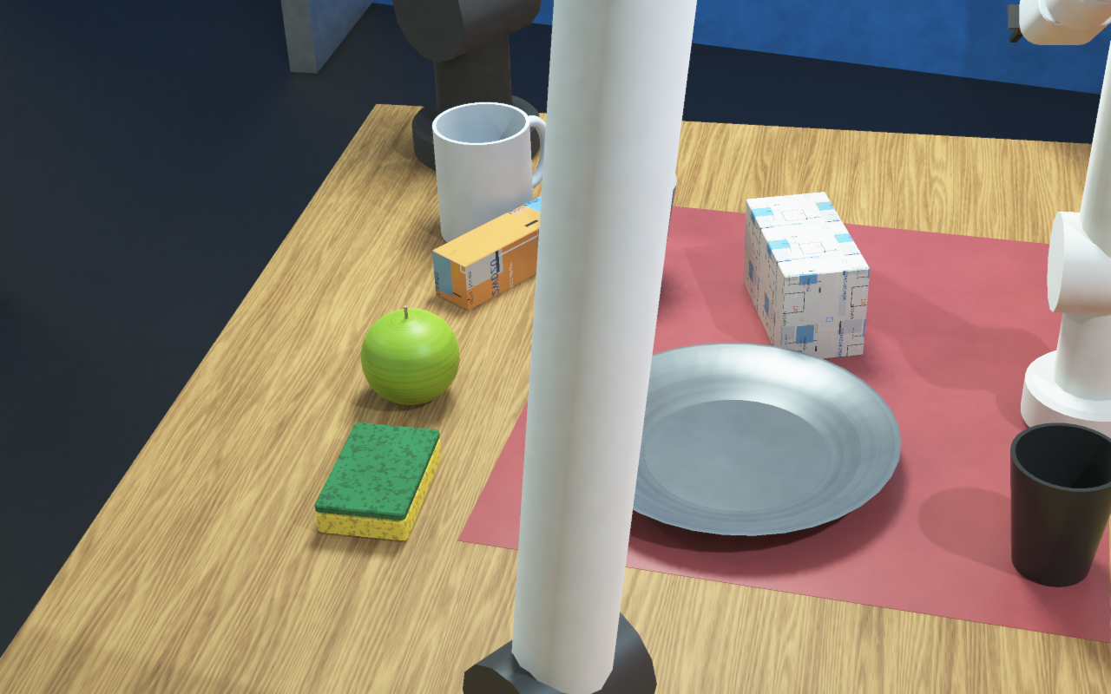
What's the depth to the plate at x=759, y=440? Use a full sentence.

From the viewpoint of this photo, the plate at x=759, y=440 is 45.7in away.

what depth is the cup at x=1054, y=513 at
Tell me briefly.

The camera is separated from the cup at x=1054, y=513 by 38.9in.

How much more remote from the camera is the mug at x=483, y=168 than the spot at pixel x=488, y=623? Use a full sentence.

With the spot at pixel x=488, y=623 set to zero depth, the mug at x=483, y=168 sits at 13.5in.

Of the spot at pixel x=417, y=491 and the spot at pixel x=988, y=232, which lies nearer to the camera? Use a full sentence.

In this photo, of the spot at pixel x=417, y=491 and the spot at pixel x=988, y=232, the one closer to the camera is the spot at pixel x=417, y=491.

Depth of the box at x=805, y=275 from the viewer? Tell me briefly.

Measured from the camera, the box at x=805, y=275 is 47.5in away.

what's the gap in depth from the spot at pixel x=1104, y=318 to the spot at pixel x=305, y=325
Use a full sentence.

Taking the spot at pixel x=1104, y=318 as the reference, the spot at pixel x=305, y=325 is farther away by 8.6in.

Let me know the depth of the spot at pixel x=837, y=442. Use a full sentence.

Seen from the camera, the spot at pixel x=837, y=442 lies at a depth of 45.3in.

